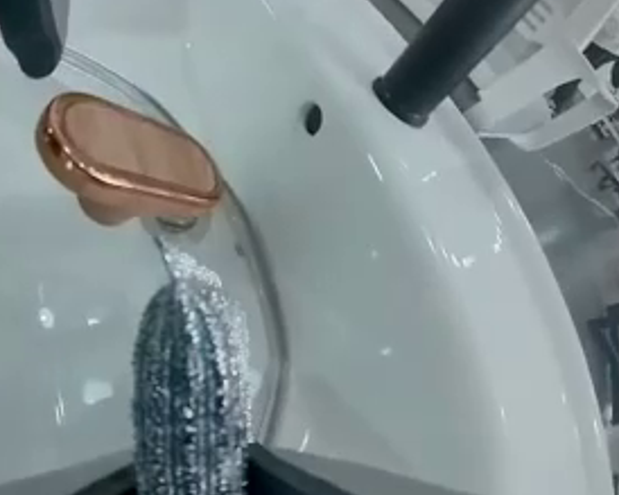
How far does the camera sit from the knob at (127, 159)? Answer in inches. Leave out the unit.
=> 3.7
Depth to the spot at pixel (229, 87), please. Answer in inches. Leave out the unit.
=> 11.3
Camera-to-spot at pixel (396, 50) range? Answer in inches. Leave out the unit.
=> 11.0
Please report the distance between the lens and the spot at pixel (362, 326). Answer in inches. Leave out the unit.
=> 8.1
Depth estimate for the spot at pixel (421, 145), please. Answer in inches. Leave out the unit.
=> 9.0
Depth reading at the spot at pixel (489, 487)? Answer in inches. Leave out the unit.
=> 5.6
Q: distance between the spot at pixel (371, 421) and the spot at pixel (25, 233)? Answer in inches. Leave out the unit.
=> 10.4
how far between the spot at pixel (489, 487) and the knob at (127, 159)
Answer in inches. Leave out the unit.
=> 8.3
